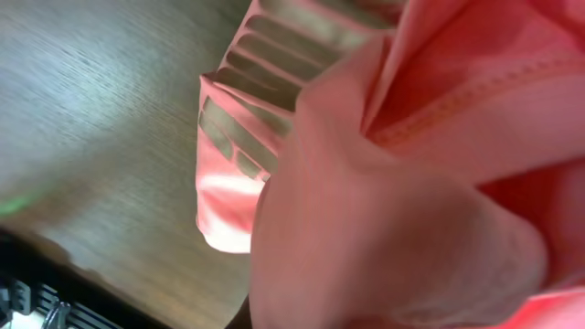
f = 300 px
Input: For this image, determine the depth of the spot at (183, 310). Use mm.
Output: I'd estimate 306 millimetres.
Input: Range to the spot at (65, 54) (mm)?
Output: I'd say 203 millimetres.
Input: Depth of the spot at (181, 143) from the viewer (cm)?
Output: Close to 21.2 centimetres.
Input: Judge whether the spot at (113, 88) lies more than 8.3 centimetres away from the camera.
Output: yes
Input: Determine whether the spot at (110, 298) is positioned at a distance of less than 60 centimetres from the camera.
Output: yes
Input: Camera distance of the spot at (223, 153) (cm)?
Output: The camera is 17.7 centimetres from the spot at (223, 153).
